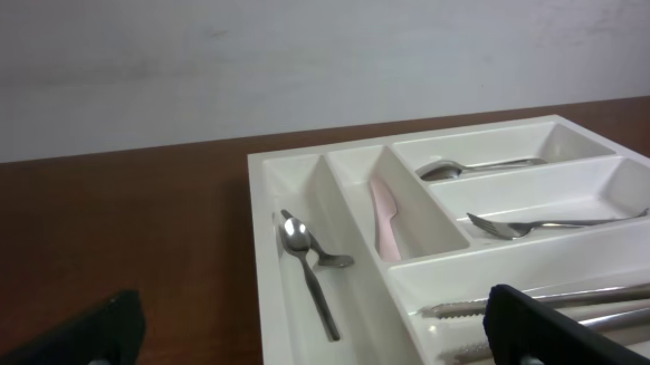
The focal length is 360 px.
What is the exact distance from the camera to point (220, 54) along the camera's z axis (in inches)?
21.54

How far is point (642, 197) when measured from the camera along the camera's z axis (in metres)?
0.39

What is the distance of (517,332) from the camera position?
0.08 m

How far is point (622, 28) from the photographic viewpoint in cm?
64.0

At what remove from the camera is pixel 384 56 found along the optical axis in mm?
593

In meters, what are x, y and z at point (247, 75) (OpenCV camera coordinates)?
(-0.123, -0.170, 0.569)

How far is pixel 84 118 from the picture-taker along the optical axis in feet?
1.82

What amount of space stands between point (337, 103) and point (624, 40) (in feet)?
1.74

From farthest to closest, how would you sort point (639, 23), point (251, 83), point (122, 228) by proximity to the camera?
point (639, 23) → point (251, 83) → point (122, 228)

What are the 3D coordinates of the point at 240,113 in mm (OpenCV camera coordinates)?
(-140, -115, 598)

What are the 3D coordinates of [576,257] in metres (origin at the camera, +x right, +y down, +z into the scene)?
(0.212, 0.063, 0.308)

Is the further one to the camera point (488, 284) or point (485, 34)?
point (485, 34)

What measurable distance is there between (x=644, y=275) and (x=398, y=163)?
244 mm

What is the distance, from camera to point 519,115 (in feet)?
2.16

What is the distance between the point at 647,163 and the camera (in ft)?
1.31

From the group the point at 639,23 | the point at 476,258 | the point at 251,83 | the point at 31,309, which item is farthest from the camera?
the point at 639,23

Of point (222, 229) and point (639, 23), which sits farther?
point (639, 23)

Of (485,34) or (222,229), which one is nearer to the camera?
(222,229)

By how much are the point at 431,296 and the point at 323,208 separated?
0.17 metres

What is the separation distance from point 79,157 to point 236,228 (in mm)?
353

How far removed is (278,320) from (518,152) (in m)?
0.42

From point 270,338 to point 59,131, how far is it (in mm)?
540

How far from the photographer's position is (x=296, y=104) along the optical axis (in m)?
0.61
